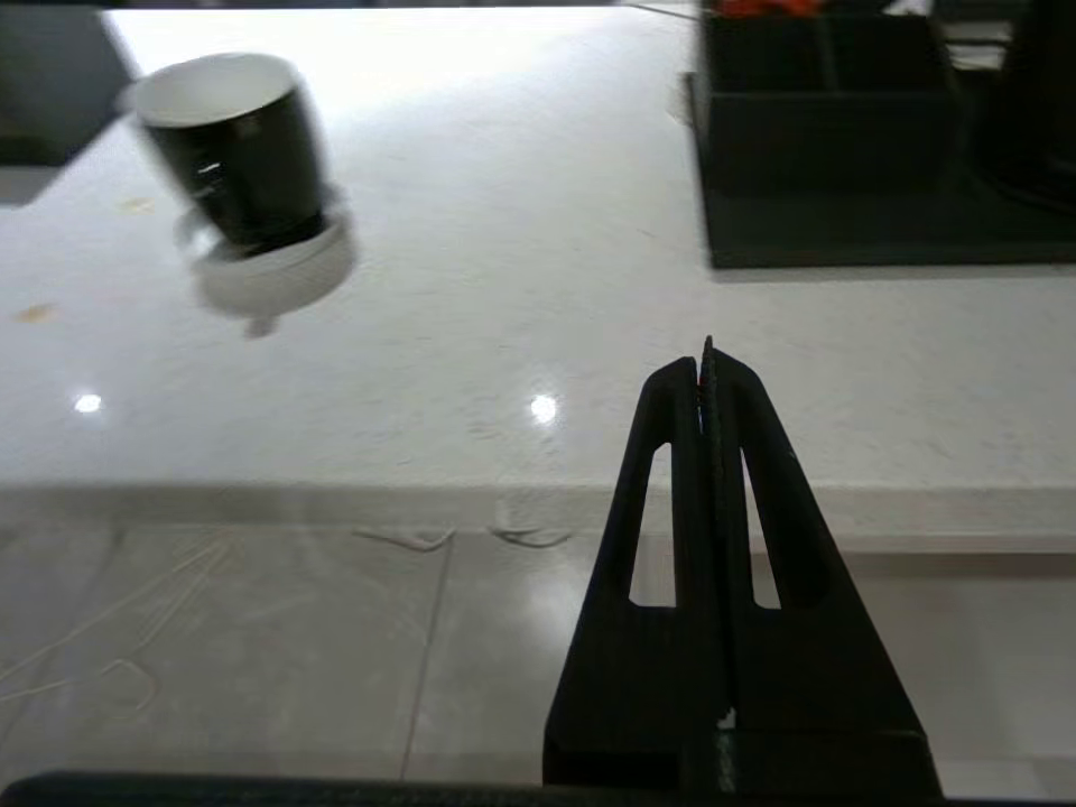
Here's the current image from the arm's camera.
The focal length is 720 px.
[request] How long is the black cup seen at <218, 104>? Give it in inches.
[reply] About 4.5 inches.
[request] Depth to the black cup seen at <218, 104>, please. Give it in inches.
[reply] About 15.1 inches.
[request] Would a 5 inches slot accommodate the black cup seen at <218, 104> widthwise?
[reply] Yes.
